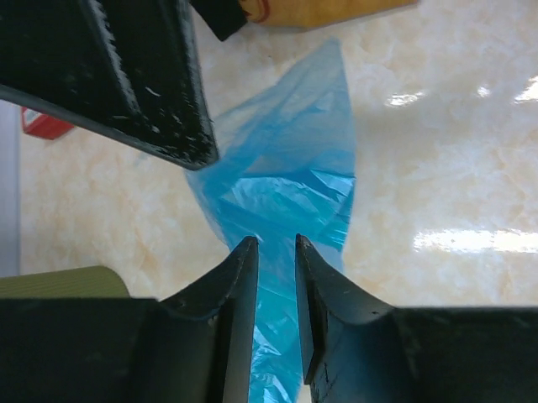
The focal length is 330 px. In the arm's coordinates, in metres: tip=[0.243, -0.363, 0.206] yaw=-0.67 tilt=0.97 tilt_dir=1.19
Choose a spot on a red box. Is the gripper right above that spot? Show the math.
Red box: at (39, 125)
Spot straight below the gripper: (353, 228)
Offset right in the picture: about -0.402 m
Offset up in the picture: about 0.135 m
Picture right, in the arm's axes = (cos(yaw), sin(yaw)) = (cos(-0.67), sin(-0.67)) = (0.784, -0.621)
Picture up, in the arm's axes = (-sin(yaw), cos(yaw)) = (0.621, 0.784)
Move = offset right * picture right + offset up * picture up = -0.402 * (0.784, -0.621) + 0.135 * (0.621, 0.784) = (-0.231, 0.355) m
Goal = tip + move = (0.243, -0.363) + (-0.231, 0.355) = (0.012, -0.008) m
Distance to move = sqrt((-0.231)^2 + 0.355^2) = 0.424 m
Lined up (within 0.02 m)? 0.424 >= 0.02, so no
